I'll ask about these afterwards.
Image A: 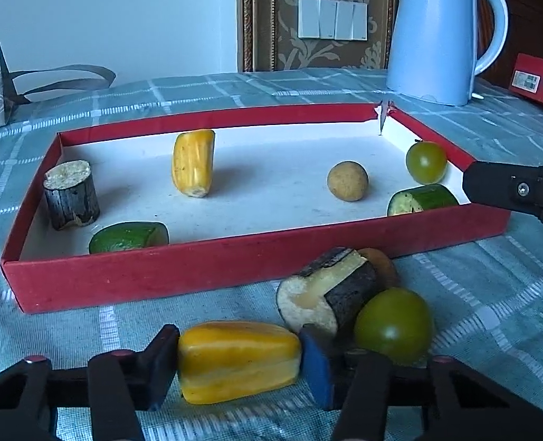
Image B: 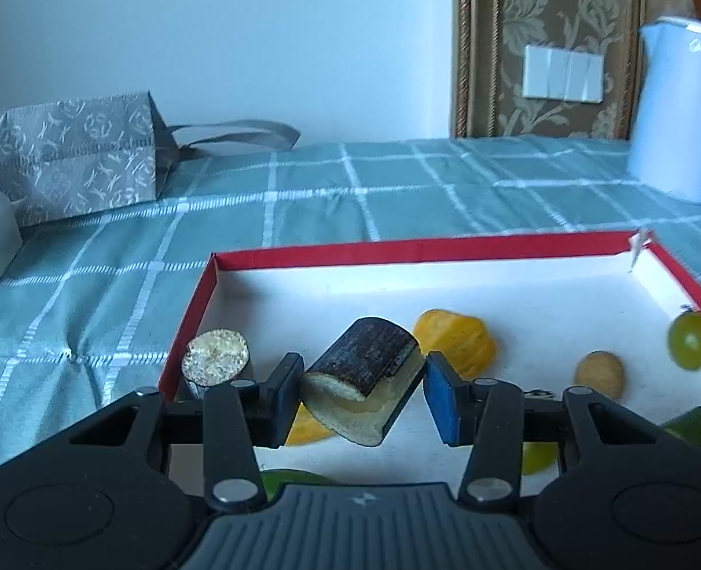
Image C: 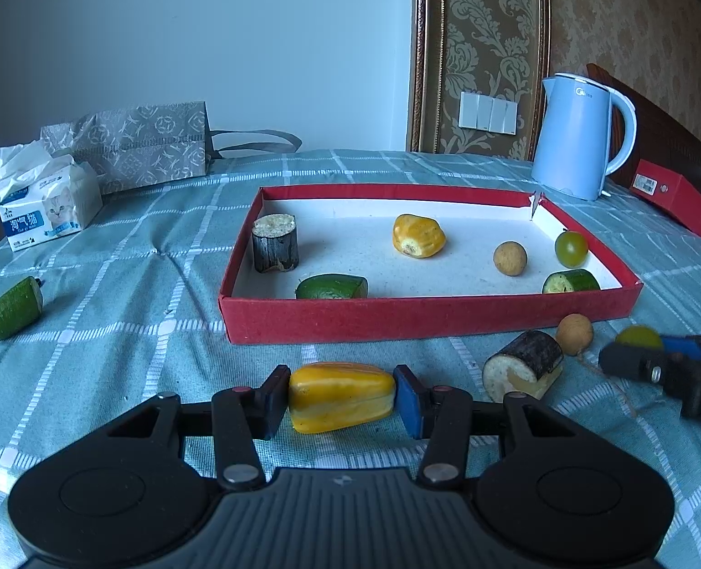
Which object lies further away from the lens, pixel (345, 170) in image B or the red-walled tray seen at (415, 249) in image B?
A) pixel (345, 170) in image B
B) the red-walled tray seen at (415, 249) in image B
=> A
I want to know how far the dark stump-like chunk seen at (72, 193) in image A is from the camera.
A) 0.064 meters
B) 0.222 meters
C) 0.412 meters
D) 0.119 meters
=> B
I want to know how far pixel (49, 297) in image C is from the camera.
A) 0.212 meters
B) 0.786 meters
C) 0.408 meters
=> A
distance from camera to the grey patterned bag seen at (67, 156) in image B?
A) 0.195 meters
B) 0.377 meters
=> B
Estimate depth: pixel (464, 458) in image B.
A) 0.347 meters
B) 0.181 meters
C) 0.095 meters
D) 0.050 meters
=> B
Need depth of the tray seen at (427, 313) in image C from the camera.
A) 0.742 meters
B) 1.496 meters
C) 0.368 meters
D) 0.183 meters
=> D
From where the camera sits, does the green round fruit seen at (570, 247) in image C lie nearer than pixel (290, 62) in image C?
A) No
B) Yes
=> B
